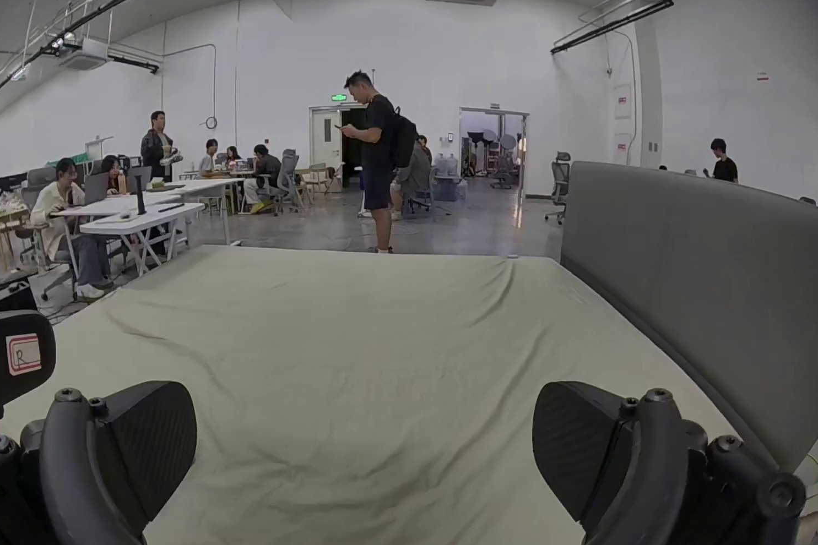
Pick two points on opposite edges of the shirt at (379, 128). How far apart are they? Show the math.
True size ≈ 60.8 cm
Edge pixels: (376, 170), (382, 95)
Size in the image = √((382 − 376)² + (170 − 95)²) = 75 px
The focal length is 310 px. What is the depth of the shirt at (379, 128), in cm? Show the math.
Depth = focal length × true size ÷ size in the image = 310 × 60.8 ÷ 75 = 251.3 cm
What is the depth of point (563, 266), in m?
1.349
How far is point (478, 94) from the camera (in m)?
6.437
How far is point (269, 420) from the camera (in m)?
0.533
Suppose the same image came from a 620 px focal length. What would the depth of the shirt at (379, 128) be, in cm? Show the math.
Depth = focal length × true size ÷ size in the image = 620 × 60.8 ÷ 75 = 502.6 cm
